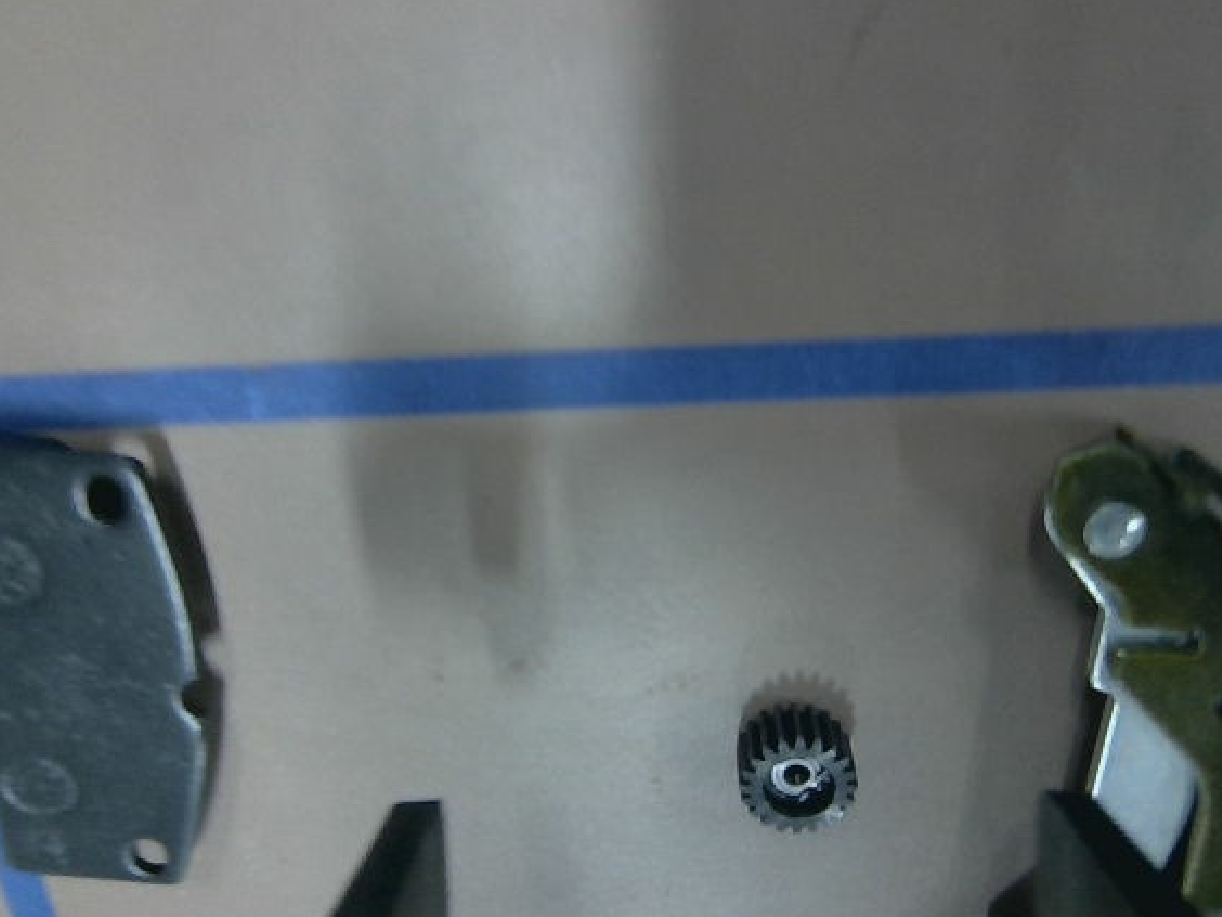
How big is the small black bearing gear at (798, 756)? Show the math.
True size ≈ 2.3 cm
Edge pixels: (798, 705), (798, 831)
Apparent size = 831 - 705 = 126 px
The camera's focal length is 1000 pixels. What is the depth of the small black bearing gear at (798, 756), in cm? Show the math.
Distance from the camera = focal length * true size / apparent size = 1000 * 2.3 / 126 = 18.3 cm
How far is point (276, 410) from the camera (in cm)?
16.5
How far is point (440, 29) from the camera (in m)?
0.143
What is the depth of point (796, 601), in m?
0.177
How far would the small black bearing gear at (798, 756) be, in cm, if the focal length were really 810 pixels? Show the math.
Distance from the camera = focal length * true size / apparent size = 810 * 2.3 / 126 = 14.8 cm
